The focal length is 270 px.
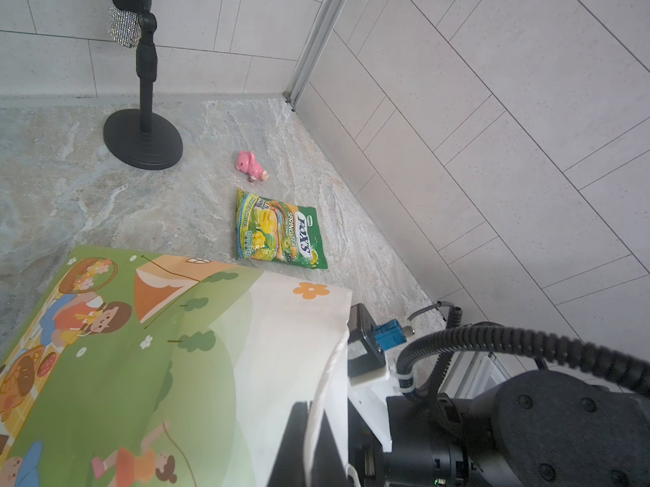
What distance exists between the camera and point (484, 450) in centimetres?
16.5

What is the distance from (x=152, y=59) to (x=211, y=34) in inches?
8.63

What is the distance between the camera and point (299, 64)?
0.72 meters

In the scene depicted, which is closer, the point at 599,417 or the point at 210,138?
the point at 599,417

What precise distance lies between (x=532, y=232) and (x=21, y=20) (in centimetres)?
83.9

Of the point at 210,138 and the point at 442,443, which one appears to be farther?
the point at 210,138

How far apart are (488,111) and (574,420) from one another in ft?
1.68

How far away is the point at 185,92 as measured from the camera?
56.5 centimetres

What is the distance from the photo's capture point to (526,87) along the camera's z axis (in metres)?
0.49

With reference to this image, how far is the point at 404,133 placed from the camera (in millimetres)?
625

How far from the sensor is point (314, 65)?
0.71m

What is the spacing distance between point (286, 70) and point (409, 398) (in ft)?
2.42

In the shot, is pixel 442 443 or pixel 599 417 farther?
pixel 442 443

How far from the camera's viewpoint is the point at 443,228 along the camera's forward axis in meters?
0.64

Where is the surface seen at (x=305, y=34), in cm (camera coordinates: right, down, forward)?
(-4.9, -45.5, 66.1)

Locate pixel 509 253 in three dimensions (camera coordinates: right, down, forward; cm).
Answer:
(36.5, 2.0, 56.9)

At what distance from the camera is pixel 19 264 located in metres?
0.28
